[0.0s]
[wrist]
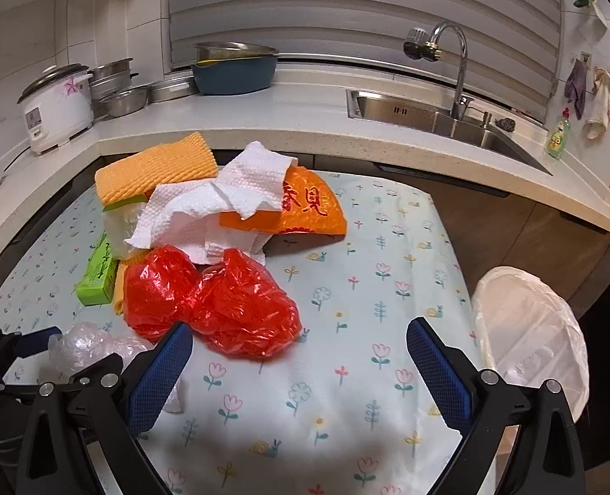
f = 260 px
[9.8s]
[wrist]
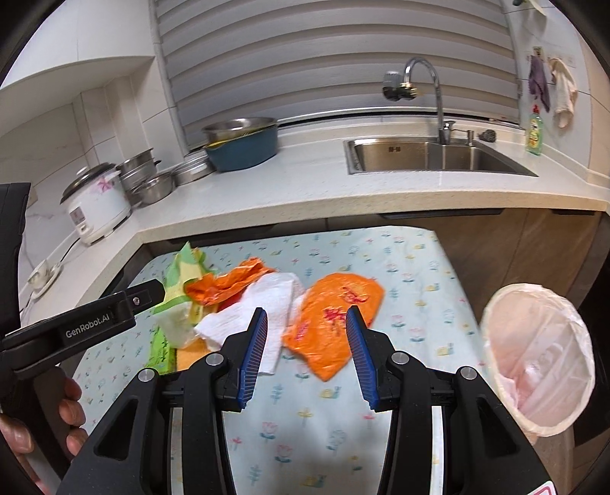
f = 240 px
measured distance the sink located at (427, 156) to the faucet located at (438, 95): 25 cm
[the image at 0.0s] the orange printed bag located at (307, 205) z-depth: 27 cm
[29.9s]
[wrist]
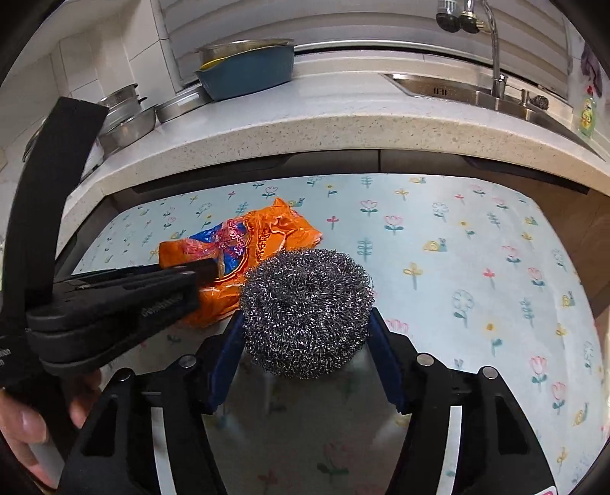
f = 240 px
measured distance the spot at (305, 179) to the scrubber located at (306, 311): 19 cm
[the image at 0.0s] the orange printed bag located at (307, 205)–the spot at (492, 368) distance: 25 cm
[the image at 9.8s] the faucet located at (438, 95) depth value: 59 cm
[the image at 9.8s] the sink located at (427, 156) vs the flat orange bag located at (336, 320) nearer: the flat orange bag
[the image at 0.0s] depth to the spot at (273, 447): 14 cm
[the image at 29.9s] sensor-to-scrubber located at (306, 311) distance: 11 cm
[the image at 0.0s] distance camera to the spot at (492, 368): 18 cm
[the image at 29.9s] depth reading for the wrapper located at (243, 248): 17 cm
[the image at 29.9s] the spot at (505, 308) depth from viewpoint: 12 cm
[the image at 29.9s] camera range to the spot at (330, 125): 22 cm
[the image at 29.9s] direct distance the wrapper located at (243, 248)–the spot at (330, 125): 16 cm
